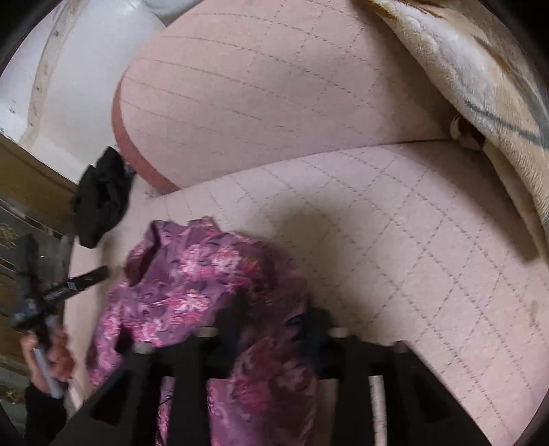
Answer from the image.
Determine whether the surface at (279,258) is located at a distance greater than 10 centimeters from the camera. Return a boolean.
True
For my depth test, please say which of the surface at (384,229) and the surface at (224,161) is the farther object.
The surface at (224,161).
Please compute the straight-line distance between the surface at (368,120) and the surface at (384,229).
10.8 centimeters.
